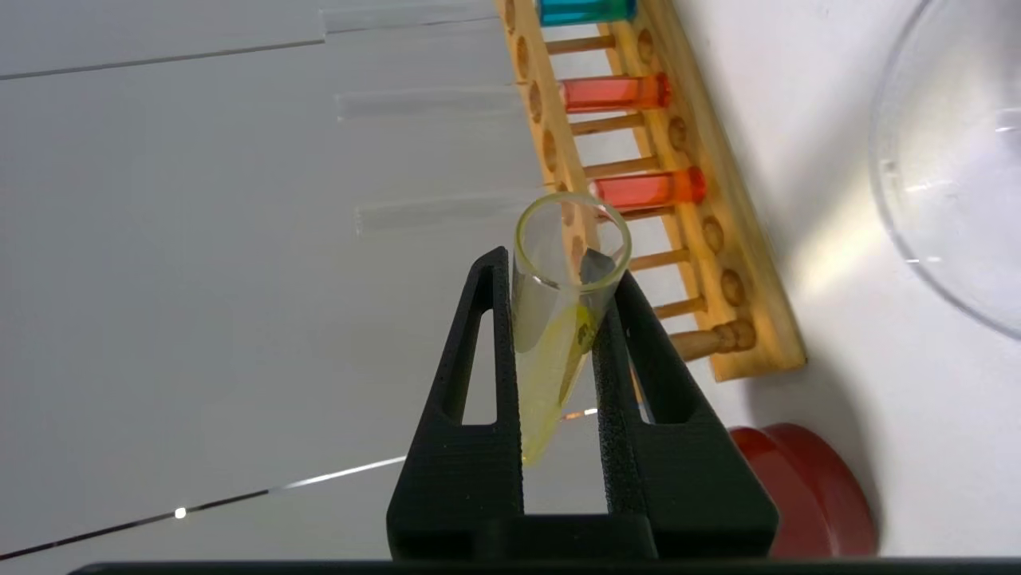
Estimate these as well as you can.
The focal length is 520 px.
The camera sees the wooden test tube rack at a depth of 25.4cm.
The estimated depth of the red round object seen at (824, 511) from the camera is 20.9cm.
